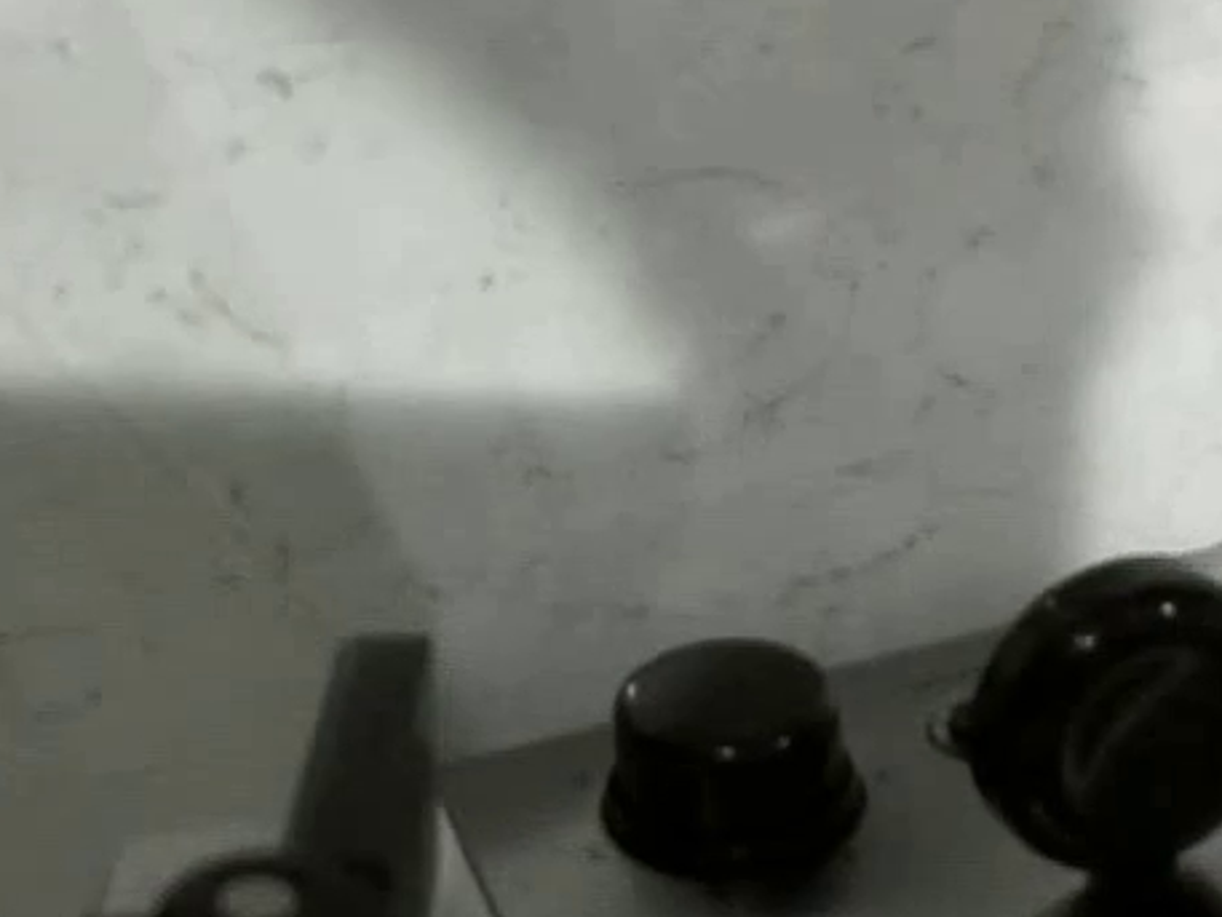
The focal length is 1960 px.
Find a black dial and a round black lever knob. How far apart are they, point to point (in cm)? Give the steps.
Black dial: pixel (734, 763), depth ≈ 21.1 cm
Round black lever knob: pixel (1127, 720), depth ≈ 19.2 cm
Difference in the image plane ≈ 3.8 cm
Depth difference = 21.1 - 19.2 = 1.9 cm
Total distance = √(difference in the image plane² + depth difference²) = √(3.8² + 1.9²) = 4.2 cm
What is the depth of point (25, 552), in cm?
23.7
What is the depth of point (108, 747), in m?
0.250
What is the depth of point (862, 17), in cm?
24.3
